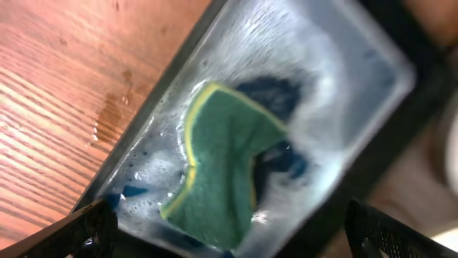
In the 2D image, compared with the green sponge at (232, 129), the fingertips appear lower.
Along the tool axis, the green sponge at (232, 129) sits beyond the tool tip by 7 cm.
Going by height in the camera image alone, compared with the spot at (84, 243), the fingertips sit higher.
